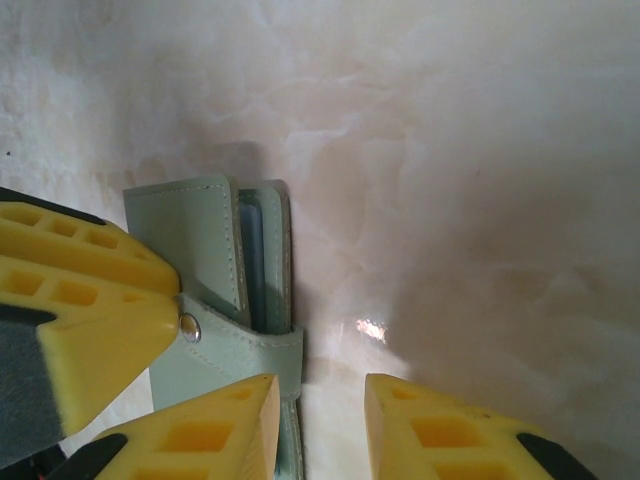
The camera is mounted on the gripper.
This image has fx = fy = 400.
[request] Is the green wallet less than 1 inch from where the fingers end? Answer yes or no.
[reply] No.
